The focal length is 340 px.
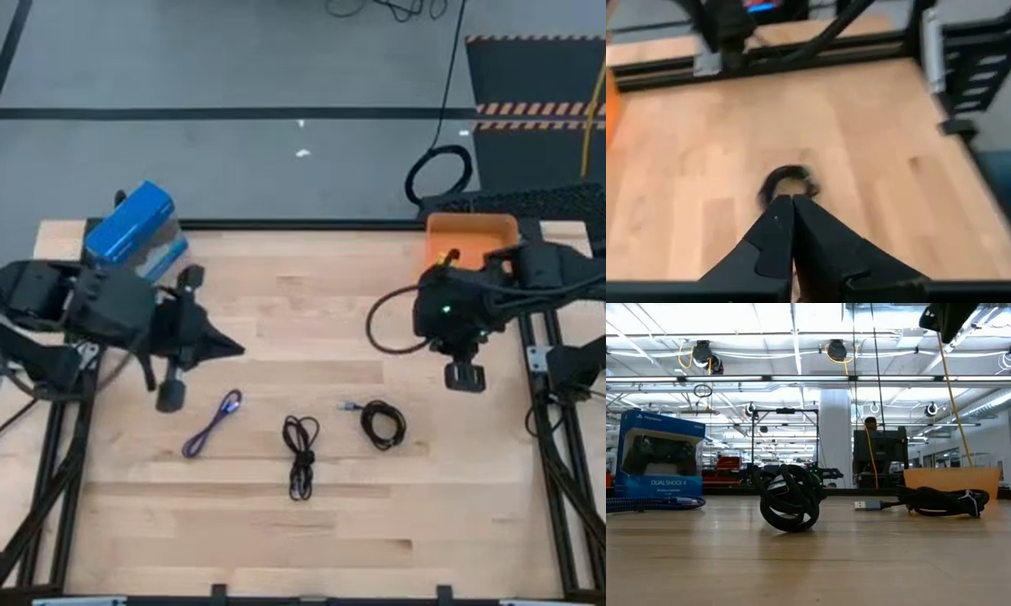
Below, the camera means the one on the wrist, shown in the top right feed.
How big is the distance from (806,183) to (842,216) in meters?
0.072

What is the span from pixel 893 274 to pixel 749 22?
0.608 meters

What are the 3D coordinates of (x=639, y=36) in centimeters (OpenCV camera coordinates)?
(-120.8, -82.7, 229.9)

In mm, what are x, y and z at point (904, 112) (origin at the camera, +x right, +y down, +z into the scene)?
(170, -71, 641)

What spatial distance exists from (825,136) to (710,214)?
23.7 centimetres

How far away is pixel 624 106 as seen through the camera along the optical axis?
0.636m

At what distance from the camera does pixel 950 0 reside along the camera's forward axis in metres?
2.623

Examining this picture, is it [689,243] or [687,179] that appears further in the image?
[687,179]

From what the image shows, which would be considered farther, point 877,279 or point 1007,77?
point 1007,77

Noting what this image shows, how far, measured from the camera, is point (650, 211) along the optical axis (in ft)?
1.624

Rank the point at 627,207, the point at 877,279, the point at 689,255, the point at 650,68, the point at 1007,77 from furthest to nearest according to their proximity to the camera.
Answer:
1. the point at 1007,77
2. the point at 650,68
3. the point at 627,207
4. the point at 689,255
5. the point at 877,279

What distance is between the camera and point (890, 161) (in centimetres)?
56.8

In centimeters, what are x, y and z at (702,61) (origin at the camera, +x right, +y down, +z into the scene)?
(-22.2, -18.8, 69.1)

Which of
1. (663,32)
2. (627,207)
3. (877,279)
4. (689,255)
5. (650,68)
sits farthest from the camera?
(663,32)

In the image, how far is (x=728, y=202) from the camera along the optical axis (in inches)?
20.11

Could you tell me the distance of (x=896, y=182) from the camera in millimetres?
543

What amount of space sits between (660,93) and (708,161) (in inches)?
8.41

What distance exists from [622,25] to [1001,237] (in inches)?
107.03

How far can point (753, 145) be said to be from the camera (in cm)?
58.2

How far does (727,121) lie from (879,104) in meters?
0.282

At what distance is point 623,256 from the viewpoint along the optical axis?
449 millimetres

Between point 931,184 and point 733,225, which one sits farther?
point 931,184

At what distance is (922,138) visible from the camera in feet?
1.972
